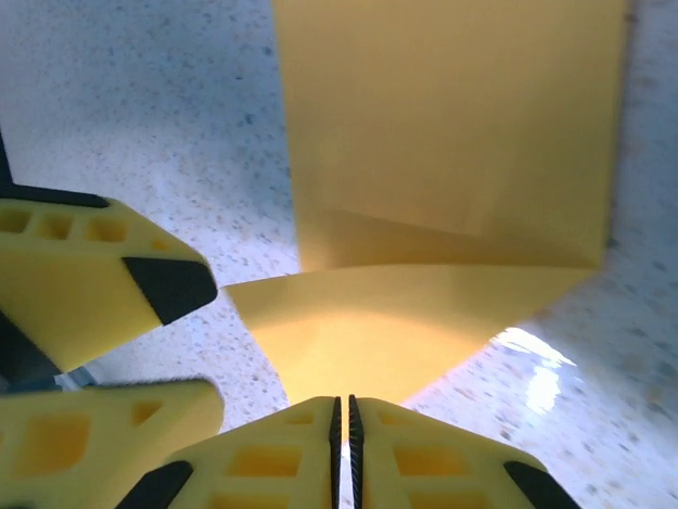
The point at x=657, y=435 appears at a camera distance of 8.9 centimeters.
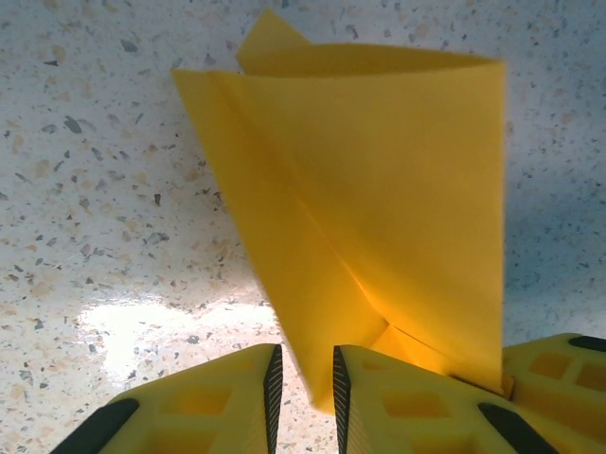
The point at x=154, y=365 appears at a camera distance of 12.3 centimeters.
